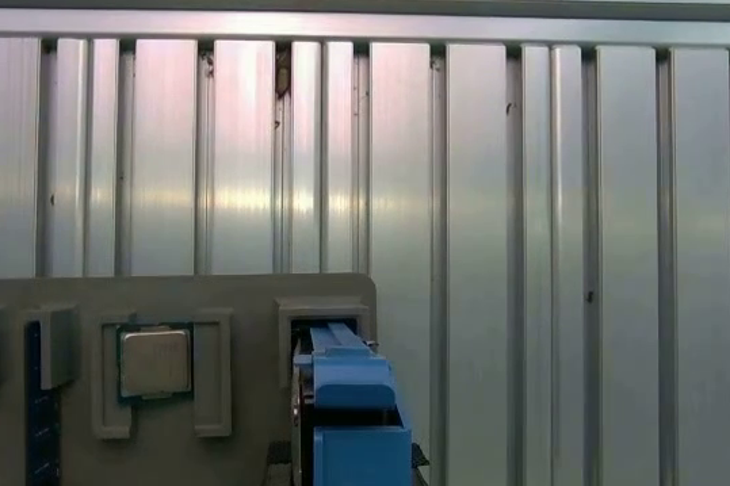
Input: I'm curious how wide the small square silver chip is.
A. 50mm
B. 31mm
C. 12mm
D. 19mm
Output: B.
Input: What distance separates the small square silver chip from the camera?
A. 126mm
B. 31mm
C. 253mm
D. 62mm
Output: C.
